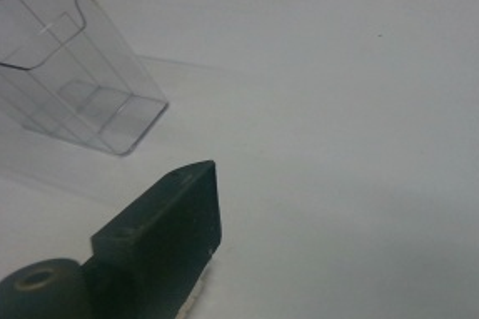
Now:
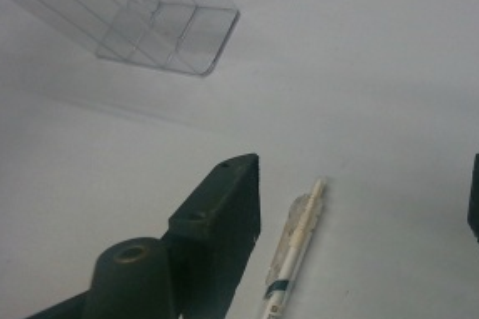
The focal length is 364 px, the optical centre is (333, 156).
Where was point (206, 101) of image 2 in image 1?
[118, 179]
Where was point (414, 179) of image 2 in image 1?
[288, 265]
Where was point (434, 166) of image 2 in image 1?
[307, 253]
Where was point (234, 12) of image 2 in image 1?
[164, 103]
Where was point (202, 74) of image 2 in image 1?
[120, 154]
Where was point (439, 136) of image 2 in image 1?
[315, 227]
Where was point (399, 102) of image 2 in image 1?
[287, 195]
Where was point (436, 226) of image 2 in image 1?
[300, 309]
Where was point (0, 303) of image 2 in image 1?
out of view
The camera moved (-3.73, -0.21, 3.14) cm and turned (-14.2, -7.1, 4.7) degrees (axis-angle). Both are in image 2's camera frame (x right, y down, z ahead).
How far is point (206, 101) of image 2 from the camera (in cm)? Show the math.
In image 1: (118, 179)
Lens distortion: small
Corrected for the turn = (118, 179) rotated by (14.2, 7.1, -4.7) degrees = (172, 104)
Parallax in x = 172 - 206 = -34 px
Pixels from centre = 172 - 333 = -161 px
Depth = (focal length · move right - pixels from centre · move ahead) / parallax = (364 · (-3.73) - (-161) · 3.14) / (-34) = (-1357.72 - (-505.54)) / (-34) = -852.18 / (-34) = 25.1 cm
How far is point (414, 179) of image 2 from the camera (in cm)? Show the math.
In image 1: (288, 265)
Lens distortion: small
Corrected for the turn = (288, 265) rotated by (14.2, 7.1, -4.7) degrees = (339, 173)
Parallax in x = 339 - 414 = -75 px
Pixels from centre = 339 - 333 = 6 px
Depth = (focal length · move right - pixels from centre · move ahead) / parallax = (364 · (-3.73) - 6 · 3.14) / (-75) = (-1357.72 - 18.84) / (-75) = -1376.56 / (-75) = 18.4 cm
